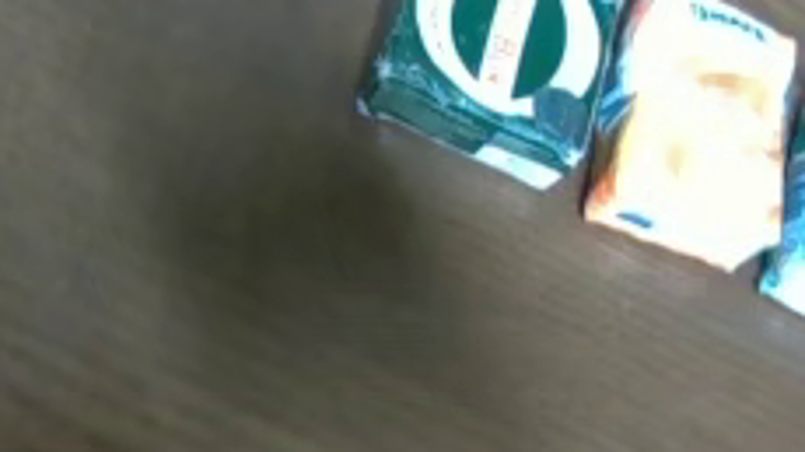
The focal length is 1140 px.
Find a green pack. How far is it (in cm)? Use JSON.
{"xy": [491, 68], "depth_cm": 30.8}
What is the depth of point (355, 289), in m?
0.31
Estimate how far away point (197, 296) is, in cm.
29.5
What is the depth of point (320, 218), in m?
0.31
